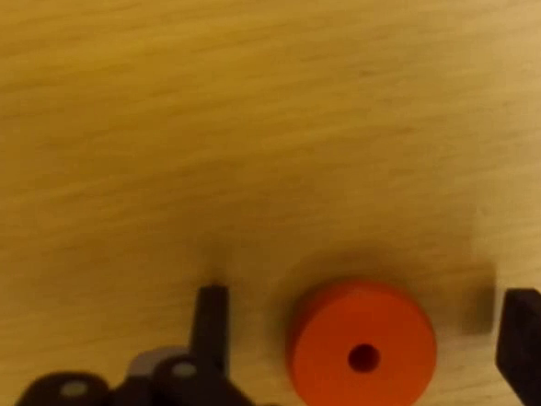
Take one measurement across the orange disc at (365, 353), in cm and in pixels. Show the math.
Actual size ≈ 3.6 cm
Opposite edges: (288, 353), (435, 353)
Apparent size = 435 - 288 = 147 px
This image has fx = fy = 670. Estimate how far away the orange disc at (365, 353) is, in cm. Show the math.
Depth = focal length × actual size / apparent size = 670 × 3.6 / 147 = 16.4 cm
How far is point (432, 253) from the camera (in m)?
0.170
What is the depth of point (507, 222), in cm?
16.9
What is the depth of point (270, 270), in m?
0.168
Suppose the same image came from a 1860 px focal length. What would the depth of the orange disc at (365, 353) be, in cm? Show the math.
Depth = focal length × actual size / apparent size = 1860 × 3.6 / 147 = 45.6 cm
